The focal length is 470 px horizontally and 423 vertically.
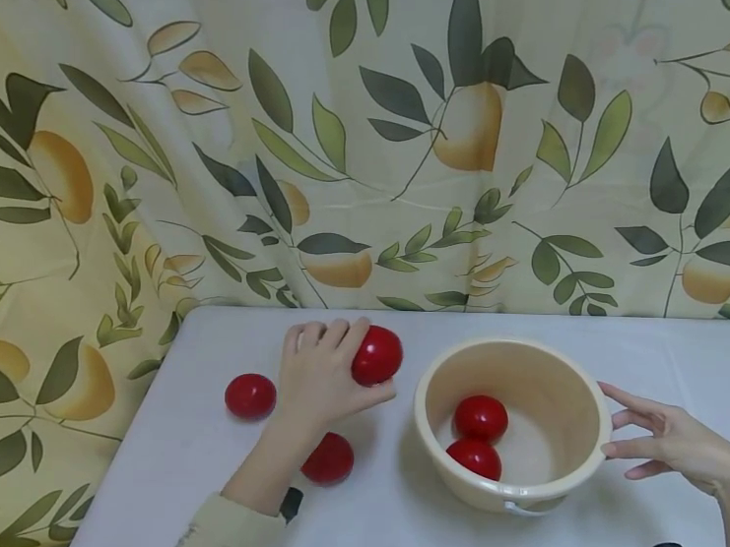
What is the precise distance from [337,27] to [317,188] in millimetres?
199

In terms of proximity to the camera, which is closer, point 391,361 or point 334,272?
point 391,361

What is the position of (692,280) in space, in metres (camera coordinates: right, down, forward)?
(0.464, 0.011, 0.638)

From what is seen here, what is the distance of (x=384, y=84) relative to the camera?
475 millimetres

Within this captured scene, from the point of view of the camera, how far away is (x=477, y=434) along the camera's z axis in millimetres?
563

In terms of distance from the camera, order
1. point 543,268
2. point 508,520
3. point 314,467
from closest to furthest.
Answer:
1. point 508,520
2. point 314,467
3. point 543,268

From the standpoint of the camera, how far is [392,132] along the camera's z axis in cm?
51.5

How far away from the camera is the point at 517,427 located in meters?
0.569

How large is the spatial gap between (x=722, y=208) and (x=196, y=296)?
0.772 metres

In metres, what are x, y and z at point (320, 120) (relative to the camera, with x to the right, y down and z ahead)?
(-0.047, -0.179, 0.511)

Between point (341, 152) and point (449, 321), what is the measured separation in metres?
0.342

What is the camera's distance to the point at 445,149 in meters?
0.533

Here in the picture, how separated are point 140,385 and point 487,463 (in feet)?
1.660

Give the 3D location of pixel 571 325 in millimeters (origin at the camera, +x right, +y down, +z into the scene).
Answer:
(321, 89, 710)

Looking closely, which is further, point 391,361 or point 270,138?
point 270,138

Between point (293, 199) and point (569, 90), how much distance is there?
338mm

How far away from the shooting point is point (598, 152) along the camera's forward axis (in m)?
0.510

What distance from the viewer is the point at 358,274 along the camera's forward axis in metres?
0.699

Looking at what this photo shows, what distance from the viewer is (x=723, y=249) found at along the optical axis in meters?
0.588

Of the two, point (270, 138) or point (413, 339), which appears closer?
point (270, 138)

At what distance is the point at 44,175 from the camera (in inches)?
19.76

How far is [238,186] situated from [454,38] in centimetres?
33.4

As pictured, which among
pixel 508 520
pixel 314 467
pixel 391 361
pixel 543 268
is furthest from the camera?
pixel 543 268
